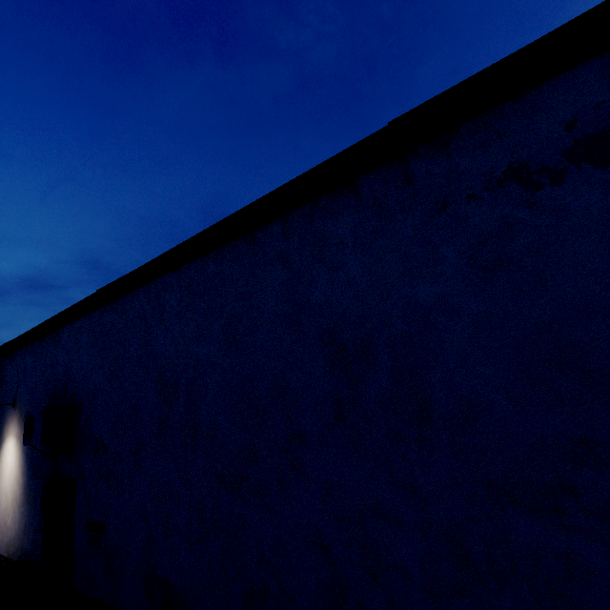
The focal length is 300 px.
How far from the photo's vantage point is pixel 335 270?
2729 mm

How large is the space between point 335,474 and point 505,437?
127cm

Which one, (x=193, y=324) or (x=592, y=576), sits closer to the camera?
(x=592, y=576)

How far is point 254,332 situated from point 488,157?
8.11 ft

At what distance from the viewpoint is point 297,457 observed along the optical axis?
2.68 metres

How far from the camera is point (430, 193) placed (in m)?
2.37

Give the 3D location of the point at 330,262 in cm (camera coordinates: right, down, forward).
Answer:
(23, -39, 277)

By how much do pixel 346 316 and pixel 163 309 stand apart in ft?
8.85

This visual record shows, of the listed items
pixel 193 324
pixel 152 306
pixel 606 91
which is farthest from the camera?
pixel 152 306

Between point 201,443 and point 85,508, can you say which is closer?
point 201,443

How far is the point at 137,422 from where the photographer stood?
4.05 metres

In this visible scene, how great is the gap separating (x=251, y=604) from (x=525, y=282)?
3.49 meters

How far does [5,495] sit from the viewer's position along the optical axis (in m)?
6.21

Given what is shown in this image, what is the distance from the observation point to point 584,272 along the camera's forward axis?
1806 millimetres

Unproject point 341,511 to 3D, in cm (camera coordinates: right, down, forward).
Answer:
(29, 162, 240)

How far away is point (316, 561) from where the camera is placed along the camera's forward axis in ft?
8.04

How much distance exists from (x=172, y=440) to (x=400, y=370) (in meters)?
2.88

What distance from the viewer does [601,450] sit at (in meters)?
1.67

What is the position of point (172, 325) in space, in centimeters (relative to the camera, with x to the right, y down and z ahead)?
(-172, 26, 394)

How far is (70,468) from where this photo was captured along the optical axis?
489cm

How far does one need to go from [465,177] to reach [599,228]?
0.86 metres

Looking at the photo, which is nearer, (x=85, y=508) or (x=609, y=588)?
(x=609, y=588)

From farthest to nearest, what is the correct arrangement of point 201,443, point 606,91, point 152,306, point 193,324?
1. point 152,306
2. point 193,324
3. point 201,443
4. point 606,91
